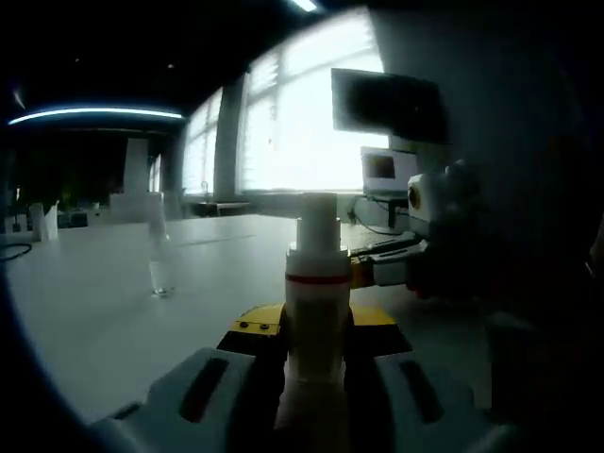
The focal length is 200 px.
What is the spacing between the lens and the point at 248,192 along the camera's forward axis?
2.202 meters

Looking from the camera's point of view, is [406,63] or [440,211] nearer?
[440,211]

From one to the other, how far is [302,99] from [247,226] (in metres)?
1.573

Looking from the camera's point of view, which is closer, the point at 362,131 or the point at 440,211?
the point at 440,211

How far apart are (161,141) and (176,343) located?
585.9cm

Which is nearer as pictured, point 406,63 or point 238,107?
point 406,63

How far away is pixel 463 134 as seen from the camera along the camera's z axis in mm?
772

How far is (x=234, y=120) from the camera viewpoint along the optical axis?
2.395 metres

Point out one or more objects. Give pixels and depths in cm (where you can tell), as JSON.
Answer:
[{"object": "laptop", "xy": [384, 170], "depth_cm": 93.5}, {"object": "monitor", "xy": [386, 104], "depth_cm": 87.4}, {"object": "white pump bottle", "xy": [319, 282], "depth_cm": 8.3}, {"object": "table", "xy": [84, 311]}]

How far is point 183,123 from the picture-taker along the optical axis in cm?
353.5

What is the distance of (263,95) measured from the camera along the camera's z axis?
2103 millimetres

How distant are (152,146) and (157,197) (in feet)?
18.712

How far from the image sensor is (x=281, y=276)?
0.275 m

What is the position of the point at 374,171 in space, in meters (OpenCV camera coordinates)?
(0.318, -0.239, 0.931)

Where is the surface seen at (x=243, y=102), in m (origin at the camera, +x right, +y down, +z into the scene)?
(-0.907, -1.624, 2.321)

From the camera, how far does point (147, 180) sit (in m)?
3.776

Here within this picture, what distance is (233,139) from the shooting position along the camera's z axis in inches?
93.64

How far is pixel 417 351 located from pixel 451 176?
0.149 metres
